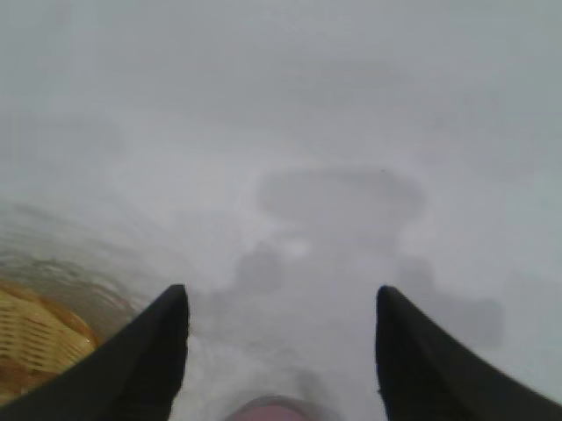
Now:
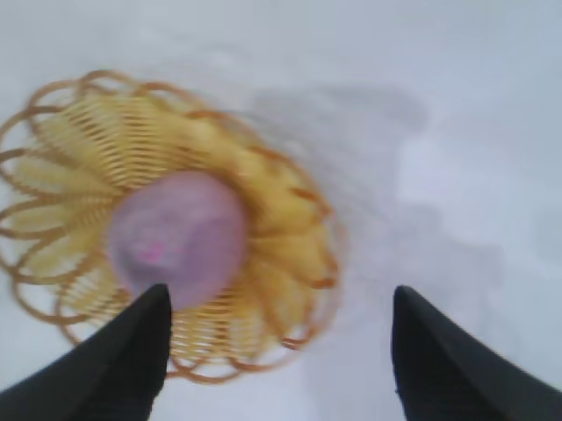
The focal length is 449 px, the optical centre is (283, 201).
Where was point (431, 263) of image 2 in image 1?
[241, 368]
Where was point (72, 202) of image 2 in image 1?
out of view
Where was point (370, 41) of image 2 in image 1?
[152, 186]
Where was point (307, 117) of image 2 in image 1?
[113, 258]
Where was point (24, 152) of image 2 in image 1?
out of view
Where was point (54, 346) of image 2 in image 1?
out of view
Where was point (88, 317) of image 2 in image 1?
out of view
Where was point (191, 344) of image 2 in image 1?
out of view
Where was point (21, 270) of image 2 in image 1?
out of view
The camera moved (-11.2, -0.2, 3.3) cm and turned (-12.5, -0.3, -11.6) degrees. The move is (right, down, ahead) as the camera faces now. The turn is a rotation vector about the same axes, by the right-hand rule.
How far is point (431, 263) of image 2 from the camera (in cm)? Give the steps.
Same point in image 1: (241, 368)
Lens distortion: small
With the camera's turn undone = (241, 368) rotated by (12.5, 0.3, 11.6) degrees = (224, 253)
Disparity in x = 224 − 431 = -207 px
Pixels from centre = 224 − 283 = -59 px
Depth = (focal length × move right − pixels from centre × move ahead) ÷ disparity = (449 × (-11.2) − (-59) × 3.3) ÷ (-207) = (-5028.8 − (-194.7)) ÷ (-207) = -4834.1 ÷ (-207) = 23.4 cm
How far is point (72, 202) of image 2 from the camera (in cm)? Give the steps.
Same point in image 1: out of view, so can't triangulate
Estimated depth ≈ 23.6 cm
